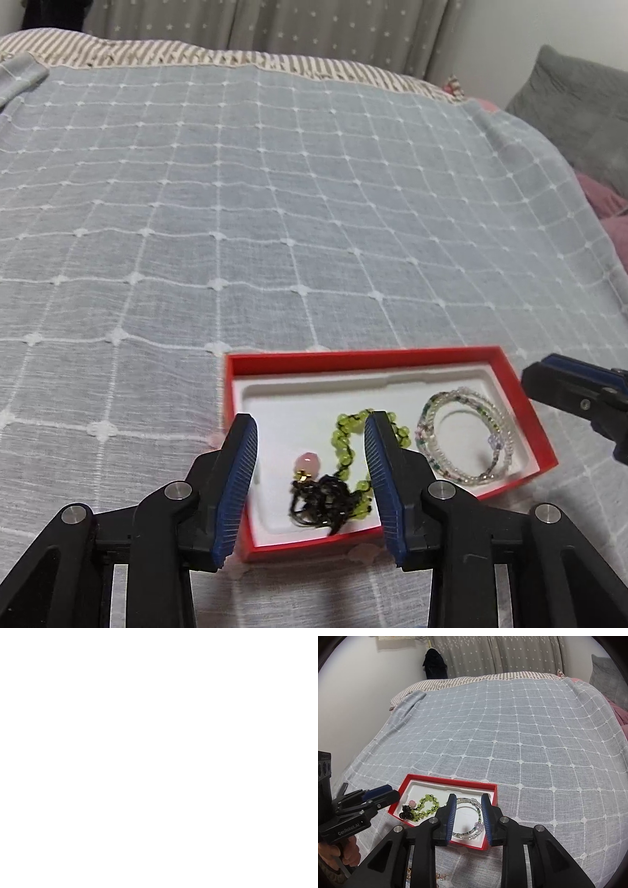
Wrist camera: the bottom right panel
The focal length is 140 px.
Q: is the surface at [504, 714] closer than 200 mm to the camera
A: no
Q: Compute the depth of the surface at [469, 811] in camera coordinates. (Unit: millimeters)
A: approx. 171 mm
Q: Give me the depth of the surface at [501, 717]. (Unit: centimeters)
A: approx. 44.4 cm
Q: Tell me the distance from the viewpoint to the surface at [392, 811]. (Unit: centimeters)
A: approx. 18.1 cm
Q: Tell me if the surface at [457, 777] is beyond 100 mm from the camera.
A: yes
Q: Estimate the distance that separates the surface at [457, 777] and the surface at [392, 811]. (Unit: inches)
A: approx. 6.1 in
